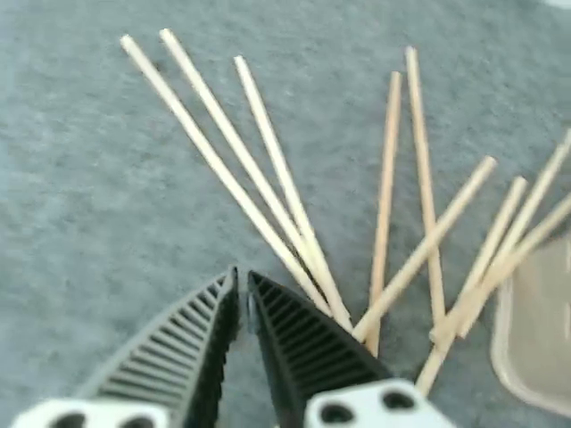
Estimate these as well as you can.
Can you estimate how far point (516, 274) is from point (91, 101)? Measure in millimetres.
About 239 millimetres.
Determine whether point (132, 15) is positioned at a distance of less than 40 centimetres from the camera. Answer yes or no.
Yes.
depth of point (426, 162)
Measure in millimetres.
About 229 millimetres.
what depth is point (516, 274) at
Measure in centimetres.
About 20.4 centimetres.
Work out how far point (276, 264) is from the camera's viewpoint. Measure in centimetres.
About 19.3 centimetres.
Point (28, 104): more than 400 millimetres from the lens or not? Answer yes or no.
No.
